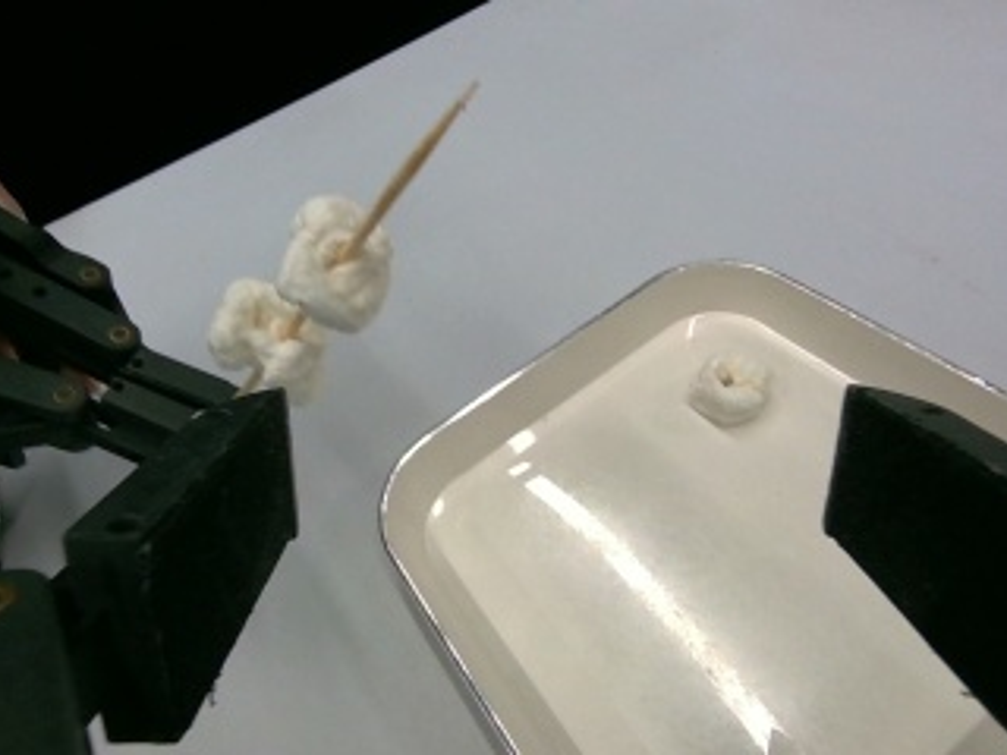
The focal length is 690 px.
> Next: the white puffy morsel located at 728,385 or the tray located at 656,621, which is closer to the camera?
tray
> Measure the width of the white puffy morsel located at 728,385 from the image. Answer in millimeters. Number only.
21
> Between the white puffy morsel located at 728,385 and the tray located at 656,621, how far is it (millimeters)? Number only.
74
